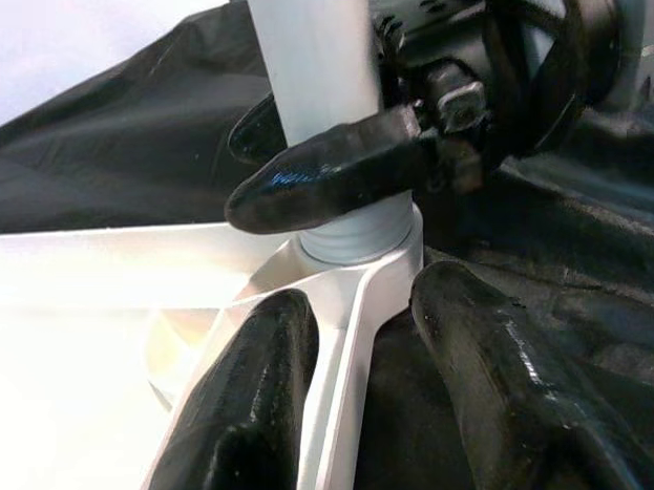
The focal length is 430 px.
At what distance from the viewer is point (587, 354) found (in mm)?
147

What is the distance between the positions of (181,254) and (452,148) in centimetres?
13.3

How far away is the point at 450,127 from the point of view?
11.9 cm

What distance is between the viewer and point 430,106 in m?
0.121

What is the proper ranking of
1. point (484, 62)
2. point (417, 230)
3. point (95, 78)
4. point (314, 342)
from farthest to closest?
point (95, 78), point (417, 230), point (484, 62), point (314, 342)

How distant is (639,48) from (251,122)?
5.21 inches

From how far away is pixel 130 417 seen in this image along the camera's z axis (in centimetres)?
15.7

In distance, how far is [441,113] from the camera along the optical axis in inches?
4.64

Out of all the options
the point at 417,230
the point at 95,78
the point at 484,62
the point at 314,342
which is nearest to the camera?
the point at 314,342

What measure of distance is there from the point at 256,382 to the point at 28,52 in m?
0.599

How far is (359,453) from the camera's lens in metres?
0.131

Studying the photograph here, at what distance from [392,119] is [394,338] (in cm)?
8.1

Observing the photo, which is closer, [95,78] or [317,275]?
[317,275]

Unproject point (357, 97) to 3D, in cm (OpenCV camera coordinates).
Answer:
(0.9, -4.5, 13.0)

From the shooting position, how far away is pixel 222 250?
0.628 feet

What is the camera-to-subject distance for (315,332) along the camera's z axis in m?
0.095

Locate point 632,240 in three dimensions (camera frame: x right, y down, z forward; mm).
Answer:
(124, -2, 172)

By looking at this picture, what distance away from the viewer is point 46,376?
0.183 meters

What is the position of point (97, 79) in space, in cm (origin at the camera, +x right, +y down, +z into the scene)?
(-26.1, -18.9, 48.2)

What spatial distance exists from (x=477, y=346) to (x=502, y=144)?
0.275ft

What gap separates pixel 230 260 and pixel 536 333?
0.147 m

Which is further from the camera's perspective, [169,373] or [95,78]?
[95,78]
